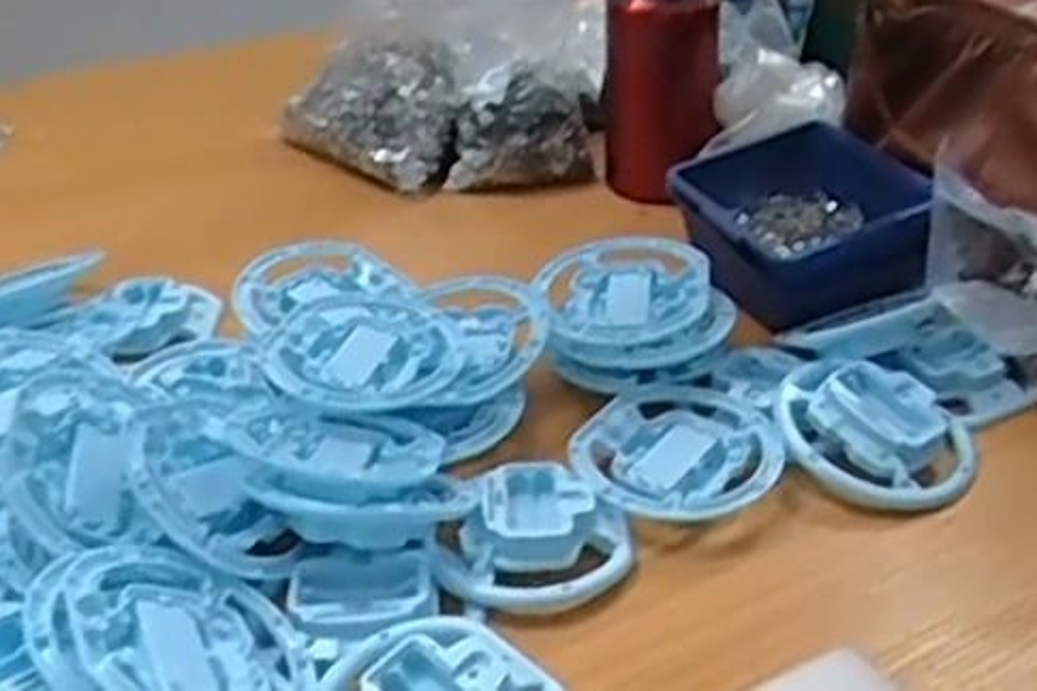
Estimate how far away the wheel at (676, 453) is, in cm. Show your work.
Endpoints: (567, 448), (786, 461)
True size: about 11.3 cm
Apparent size = sqrt((786 - 567)^2 + (461 - 448)^2) = 219 px
Focal length: about 1240 px
Depth = focal length * true size / apparent size = 1240 * 11.3 / 219 = 64.0 cm
